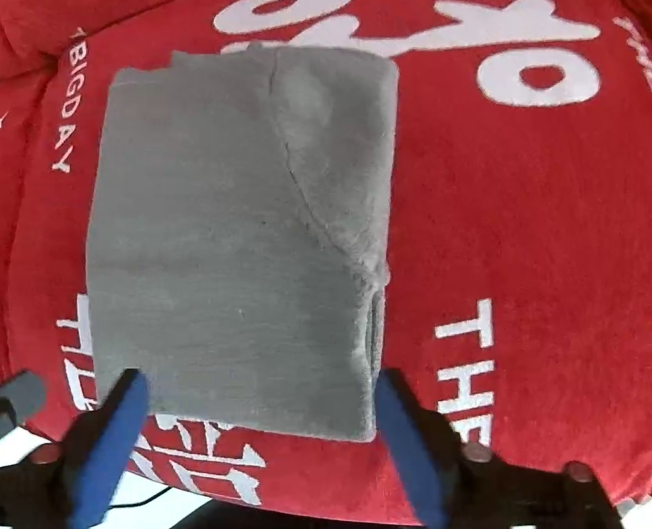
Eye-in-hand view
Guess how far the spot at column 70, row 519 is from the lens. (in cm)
5.6 cm
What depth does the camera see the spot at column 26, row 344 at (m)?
0.333 m
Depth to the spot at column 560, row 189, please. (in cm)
24.8 cm
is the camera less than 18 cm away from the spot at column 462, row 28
no
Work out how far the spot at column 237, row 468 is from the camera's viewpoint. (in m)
0.288 m
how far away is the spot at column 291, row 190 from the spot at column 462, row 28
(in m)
0.226 m
